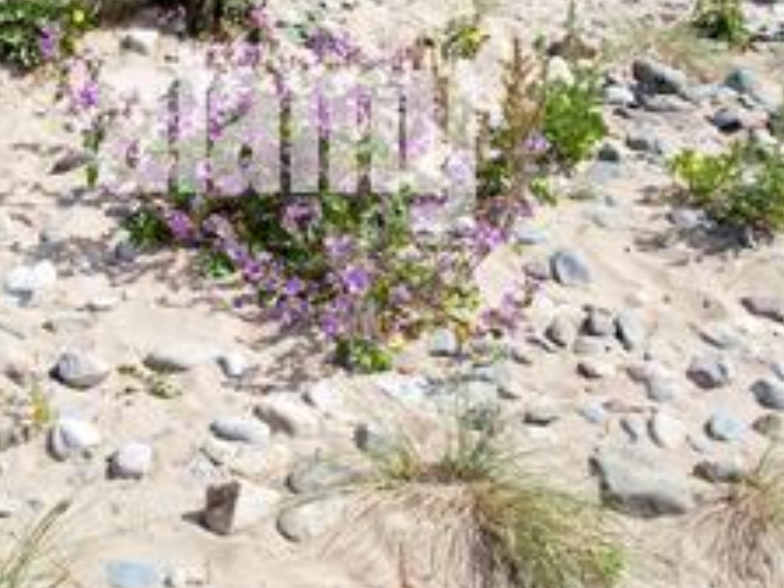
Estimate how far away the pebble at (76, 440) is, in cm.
293.2
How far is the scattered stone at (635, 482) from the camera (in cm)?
285.0
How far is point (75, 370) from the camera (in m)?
3.141
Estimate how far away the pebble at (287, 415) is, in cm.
303.7
